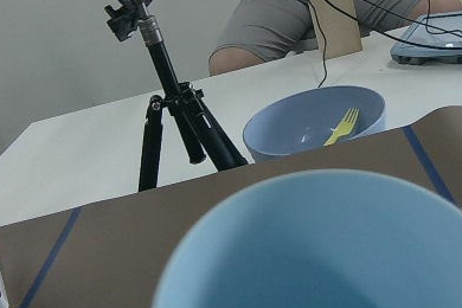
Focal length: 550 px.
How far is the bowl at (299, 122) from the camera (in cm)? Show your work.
Physical span ≈ 19.6 cm
Edge pixels: (242, 137), (382, 100)
Span in pixels = √((382 − 242)² + (137 − 100)²) = 145 px
Distance from the camera = focal length × physical span ÷ span in pixels = 550 × 19.6 ÷ 145 = 74.3 cm
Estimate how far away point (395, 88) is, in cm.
99.5
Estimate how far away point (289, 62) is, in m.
1.270
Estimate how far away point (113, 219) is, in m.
0.611
